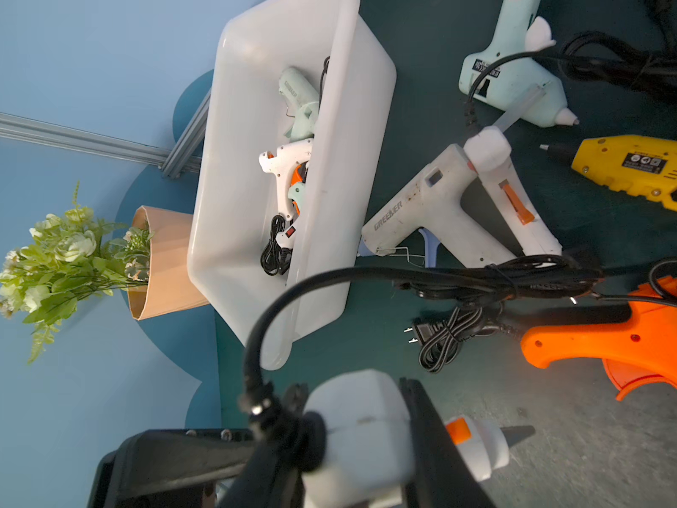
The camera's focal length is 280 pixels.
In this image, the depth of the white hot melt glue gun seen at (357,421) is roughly 72 mm.
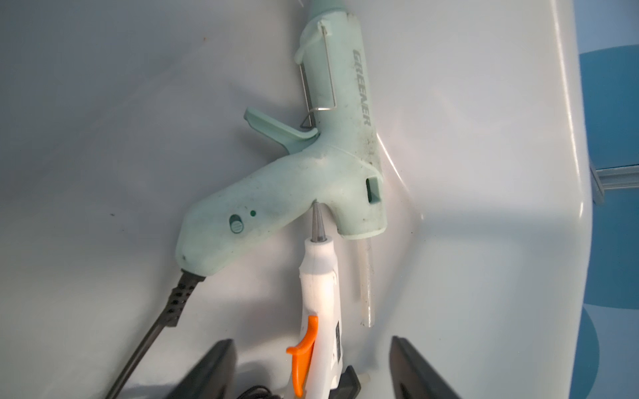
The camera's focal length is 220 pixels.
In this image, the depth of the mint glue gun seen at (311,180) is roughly 131 mm.
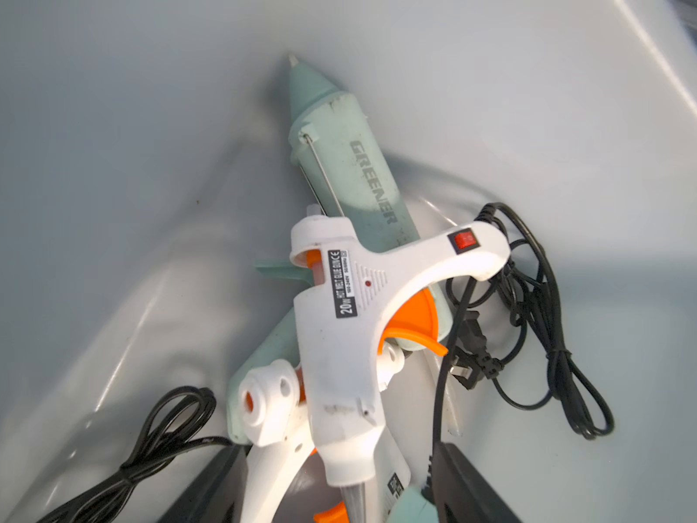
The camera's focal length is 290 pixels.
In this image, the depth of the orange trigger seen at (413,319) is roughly 140 mm.
